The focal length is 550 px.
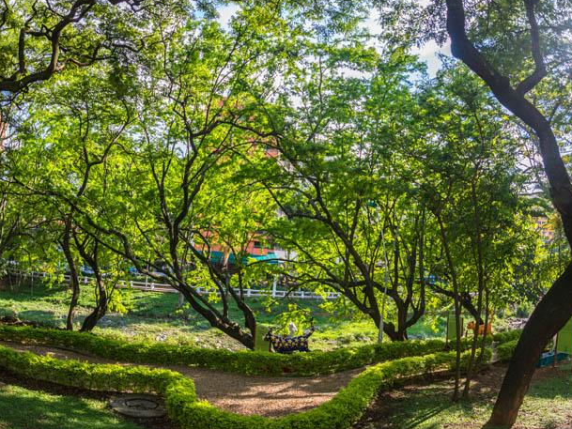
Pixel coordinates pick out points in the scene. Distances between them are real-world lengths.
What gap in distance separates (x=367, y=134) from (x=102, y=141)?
895 cm

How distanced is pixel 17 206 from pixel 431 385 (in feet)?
47.2

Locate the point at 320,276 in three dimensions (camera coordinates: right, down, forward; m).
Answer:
(1.17, 2.10, 18.59)

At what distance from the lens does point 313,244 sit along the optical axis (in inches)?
724

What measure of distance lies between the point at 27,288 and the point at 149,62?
27.7m

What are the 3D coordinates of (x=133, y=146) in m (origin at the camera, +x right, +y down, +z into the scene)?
(-5.21, -2.32, 18.66)

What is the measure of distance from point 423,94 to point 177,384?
827 cm

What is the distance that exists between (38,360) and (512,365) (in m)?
9.53

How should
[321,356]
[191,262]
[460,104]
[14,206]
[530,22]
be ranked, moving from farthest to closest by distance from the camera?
1. [191,262]
2. [14,206]
3. [321,356]
4. [460,104]
5. [530,22]

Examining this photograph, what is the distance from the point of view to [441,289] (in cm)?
1686

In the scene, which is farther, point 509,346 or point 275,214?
point 275,214

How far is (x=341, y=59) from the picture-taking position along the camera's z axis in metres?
14.8

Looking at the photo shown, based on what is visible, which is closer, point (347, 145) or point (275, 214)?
point (347, 145)

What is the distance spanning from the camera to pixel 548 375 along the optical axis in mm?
13810

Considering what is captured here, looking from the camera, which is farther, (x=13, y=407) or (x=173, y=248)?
(x=173, y=248)

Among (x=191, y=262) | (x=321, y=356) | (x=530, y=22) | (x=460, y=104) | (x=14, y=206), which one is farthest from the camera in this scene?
(x=191, y=262)

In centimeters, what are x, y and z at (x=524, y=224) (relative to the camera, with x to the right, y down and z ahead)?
(531, 23, 1237)

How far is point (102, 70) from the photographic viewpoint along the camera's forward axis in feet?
53.6

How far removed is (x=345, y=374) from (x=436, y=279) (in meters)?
4.49

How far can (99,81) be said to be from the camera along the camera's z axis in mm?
15912

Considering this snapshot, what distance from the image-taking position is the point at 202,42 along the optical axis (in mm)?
15266

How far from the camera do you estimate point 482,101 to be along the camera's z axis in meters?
11.0

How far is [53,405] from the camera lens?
33.1ft
